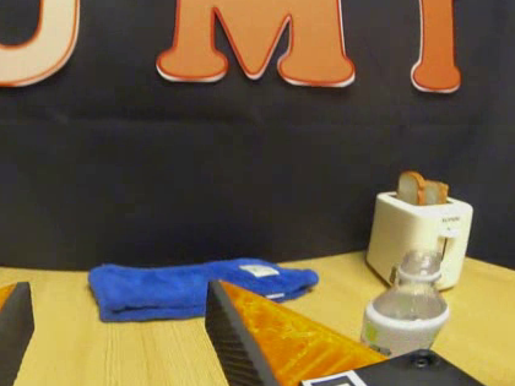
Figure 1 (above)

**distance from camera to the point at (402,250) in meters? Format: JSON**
{"result_m": 0.627}

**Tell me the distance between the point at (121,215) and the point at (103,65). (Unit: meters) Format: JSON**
{"result_m": 0.299}

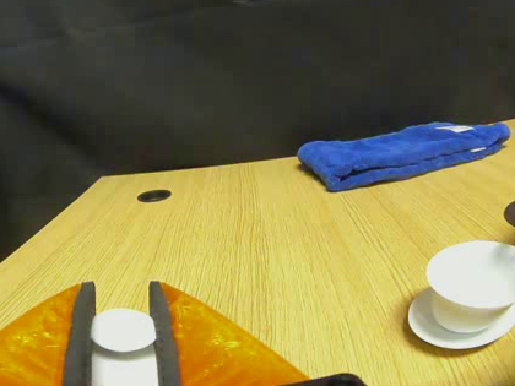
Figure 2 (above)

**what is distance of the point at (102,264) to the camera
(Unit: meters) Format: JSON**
{"result_m": 0.440}

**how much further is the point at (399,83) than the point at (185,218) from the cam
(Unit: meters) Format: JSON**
{"result_m": 0.113}

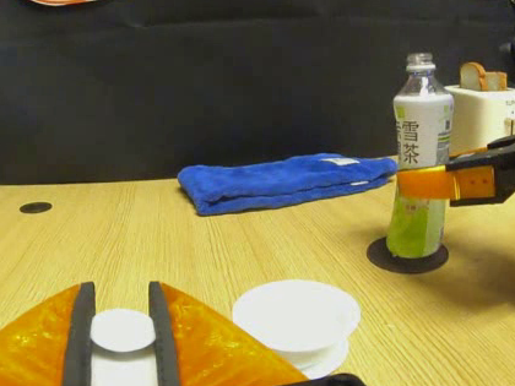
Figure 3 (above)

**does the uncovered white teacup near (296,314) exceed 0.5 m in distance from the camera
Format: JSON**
{"result": false}

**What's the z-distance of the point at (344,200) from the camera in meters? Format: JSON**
{"result_m": 0.643}

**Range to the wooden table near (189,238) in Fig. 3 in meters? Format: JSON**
{"result_m": 0.533}

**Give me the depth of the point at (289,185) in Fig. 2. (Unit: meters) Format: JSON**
{"result_m": 0.669}

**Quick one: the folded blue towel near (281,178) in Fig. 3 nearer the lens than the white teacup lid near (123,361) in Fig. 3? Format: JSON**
{"result": false}

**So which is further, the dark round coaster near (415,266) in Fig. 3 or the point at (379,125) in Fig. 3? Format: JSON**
{"result": "point at (379,125) in Fig. 3"}

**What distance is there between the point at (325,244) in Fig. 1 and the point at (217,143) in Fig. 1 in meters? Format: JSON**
{"result_m": 0.318}

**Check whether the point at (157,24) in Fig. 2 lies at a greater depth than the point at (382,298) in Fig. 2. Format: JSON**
{"result": true}

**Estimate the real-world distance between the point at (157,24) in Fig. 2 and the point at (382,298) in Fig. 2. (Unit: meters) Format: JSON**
{"result_m": 0.627}

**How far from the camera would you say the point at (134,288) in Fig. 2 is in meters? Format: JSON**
{"result_m": 0.389}

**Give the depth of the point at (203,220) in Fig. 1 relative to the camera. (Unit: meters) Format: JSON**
{"result_m": 0.697}

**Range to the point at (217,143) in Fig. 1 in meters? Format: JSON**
{"result_m": 0.660}

